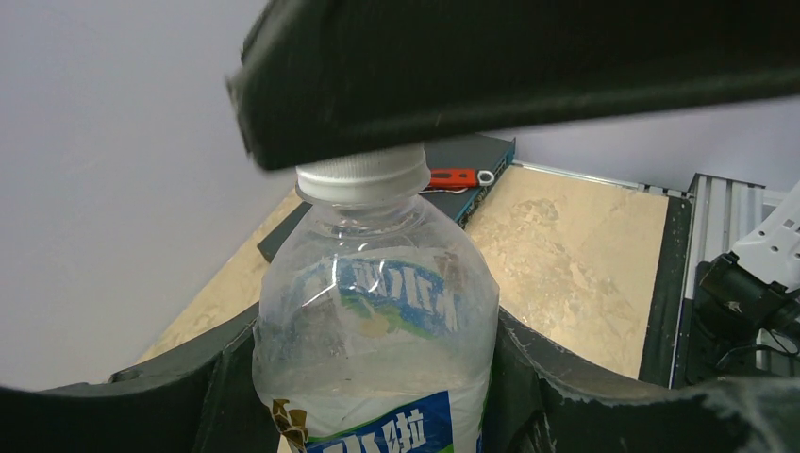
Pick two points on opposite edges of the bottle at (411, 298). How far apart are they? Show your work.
Actual size ≈ 6.1 cm
Edges: (261, 298), (498, 298)
Apparent size = 498 − 261 = 237 px
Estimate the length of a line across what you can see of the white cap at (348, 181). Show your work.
Actual size ≈ 2.9 cm
Edges: (301, 191), (427, 167)
Apparent size = √((427 − 301)² + (191 − 167)²) = 128 px
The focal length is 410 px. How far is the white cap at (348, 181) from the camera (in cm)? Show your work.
Distance from the camera = focal length × actual size / apparent size = 410 × 2.9 / 128 = 9.3 cm
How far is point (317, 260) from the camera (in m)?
0.094
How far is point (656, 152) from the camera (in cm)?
72.4
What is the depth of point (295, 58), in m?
0.054
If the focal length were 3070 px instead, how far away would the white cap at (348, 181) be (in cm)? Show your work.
Distance from the camera = focal length × actual size / apparent size = 3070 × 2.9 / 128 = 69.6 cm
